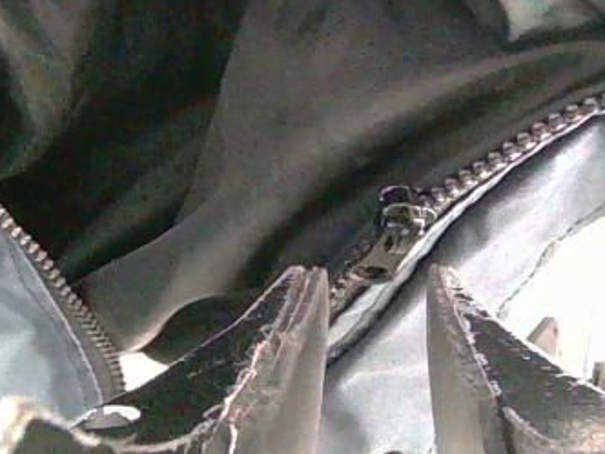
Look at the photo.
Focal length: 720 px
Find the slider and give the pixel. (396, 227)
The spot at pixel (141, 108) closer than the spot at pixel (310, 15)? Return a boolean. False
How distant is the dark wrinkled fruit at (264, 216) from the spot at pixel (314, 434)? I don't see the dark wrinkled fruit anywhere in the frame.
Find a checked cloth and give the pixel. No checked cloth in view, so I can't say.
